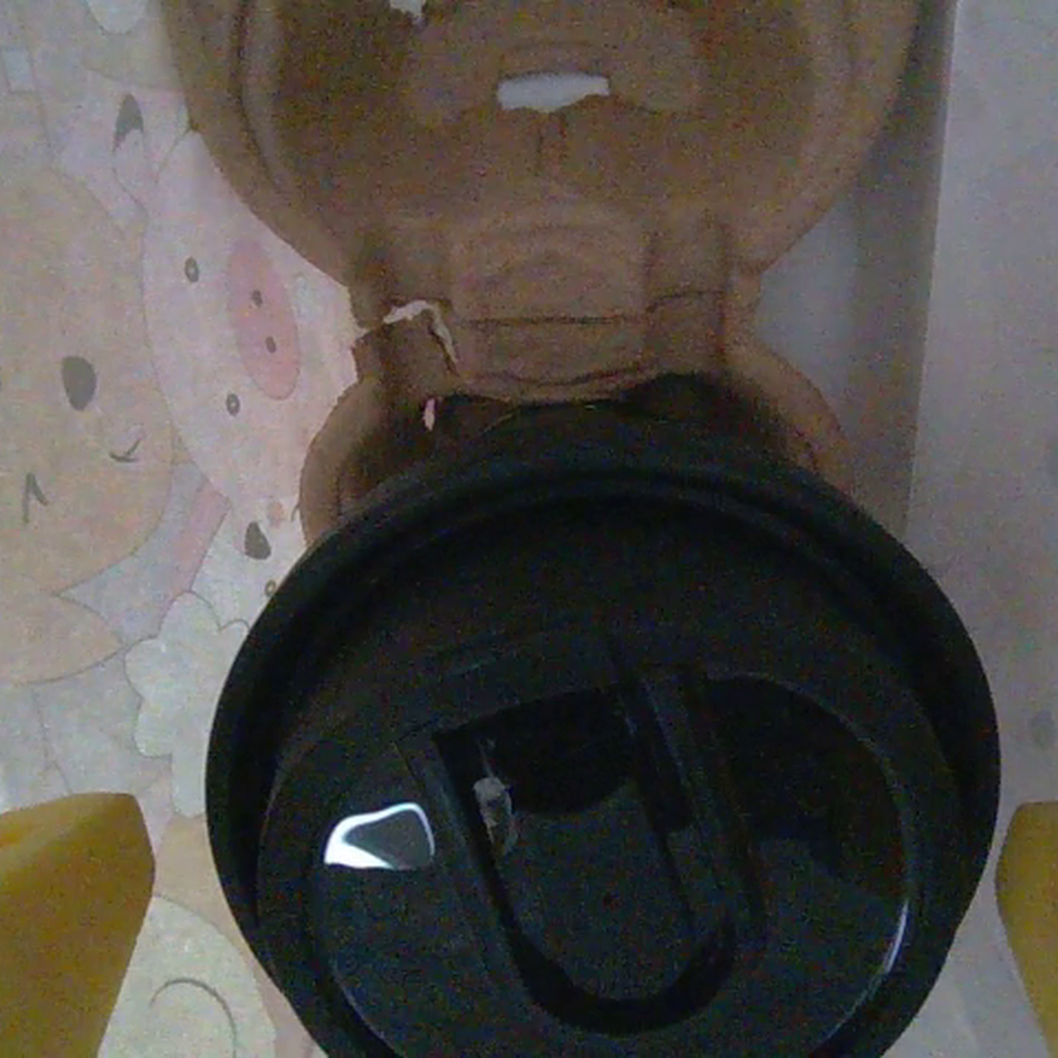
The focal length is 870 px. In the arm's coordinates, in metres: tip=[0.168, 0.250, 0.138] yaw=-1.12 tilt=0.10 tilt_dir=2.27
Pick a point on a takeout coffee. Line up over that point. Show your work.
Takeout coffee: pixel (600, 752)
Going straight down, the gripper lands at: (574, 838)
Gap right in the picture ≈ 0.003 m
Gap up in the picture ≈ 0.020 m
Picture right, in the arm's axes = (cos(yaw), sin(yaw)) = (cos(-1.12), sin(-1.12)) = (0.436, -0.900)
Picture up, in the arm's axes = (-sin(yaw), cos(yaw)) = (0.900, 0.436)
Move = gap right × picture right + gap up × picture up = 0.003 × (0.436, -0.900) + 0.020 × (0.900, 0.436) = (0.019, 0.006) m
Target = tip + move = (0.168, 0.250) + (0.019, 0.006) = (0.187, 0.256) m
Length of the move = √(0.019² + 0.006²) = 0.01992 m
Lined up before moving (within 0.02 m)? 0.01992 < 0.02, so yes
